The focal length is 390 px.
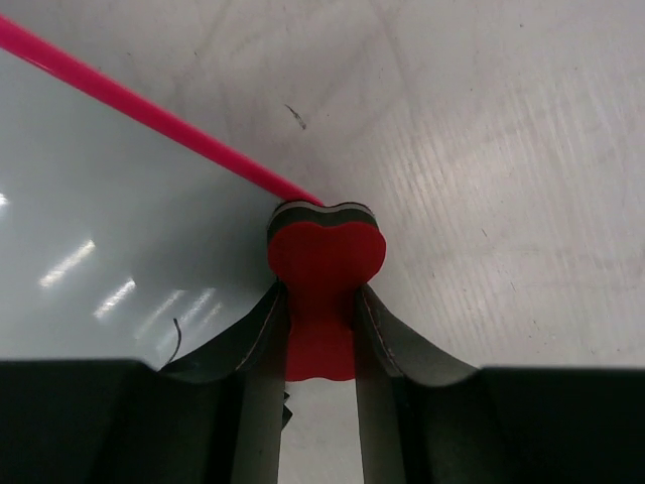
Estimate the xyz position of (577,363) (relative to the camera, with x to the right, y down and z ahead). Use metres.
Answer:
(0.126, 0.057, 0.193)

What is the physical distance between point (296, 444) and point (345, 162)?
0.147 m

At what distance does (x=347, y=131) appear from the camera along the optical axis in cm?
17.3

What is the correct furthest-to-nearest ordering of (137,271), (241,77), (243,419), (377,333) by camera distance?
(137,271) → (241,77) → (377,333) → (243,419)

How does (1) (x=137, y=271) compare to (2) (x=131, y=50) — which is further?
(1) (x=137, y=271)

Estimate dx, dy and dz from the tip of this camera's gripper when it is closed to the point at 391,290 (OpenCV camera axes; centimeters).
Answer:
(3.4, 0.3, 3.9)

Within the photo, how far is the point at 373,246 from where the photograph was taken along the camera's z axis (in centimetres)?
13.3

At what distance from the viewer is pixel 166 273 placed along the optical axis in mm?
193

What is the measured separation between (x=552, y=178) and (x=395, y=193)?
0.070 metres

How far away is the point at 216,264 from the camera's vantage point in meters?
0.190

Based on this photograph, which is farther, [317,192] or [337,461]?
[337,461]

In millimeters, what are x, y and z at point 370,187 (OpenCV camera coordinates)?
(21, -27, 177)

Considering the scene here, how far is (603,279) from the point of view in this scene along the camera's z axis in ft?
0.601

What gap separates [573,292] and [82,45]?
25.2cm

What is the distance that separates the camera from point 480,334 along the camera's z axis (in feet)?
0.628

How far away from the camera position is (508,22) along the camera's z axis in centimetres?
16.1

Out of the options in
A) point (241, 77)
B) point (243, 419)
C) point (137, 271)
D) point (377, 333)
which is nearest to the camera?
point (243, 419)

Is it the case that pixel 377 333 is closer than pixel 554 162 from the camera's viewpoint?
Yes

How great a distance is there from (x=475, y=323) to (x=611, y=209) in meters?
0.080

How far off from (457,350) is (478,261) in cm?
4.6

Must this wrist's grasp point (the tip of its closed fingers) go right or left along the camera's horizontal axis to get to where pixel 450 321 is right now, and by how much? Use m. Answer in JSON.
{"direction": "right", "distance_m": 0.063}

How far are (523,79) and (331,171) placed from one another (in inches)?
3.56

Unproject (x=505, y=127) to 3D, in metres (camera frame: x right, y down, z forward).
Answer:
(0.079, -0.052, 0.170)

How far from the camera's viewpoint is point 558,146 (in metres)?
0.171

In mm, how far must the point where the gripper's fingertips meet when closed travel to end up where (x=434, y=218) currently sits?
68

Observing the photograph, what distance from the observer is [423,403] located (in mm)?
47

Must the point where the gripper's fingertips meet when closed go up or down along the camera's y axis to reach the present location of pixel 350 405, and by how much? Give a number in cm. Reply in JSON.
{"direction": "down", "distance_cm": 6.4}
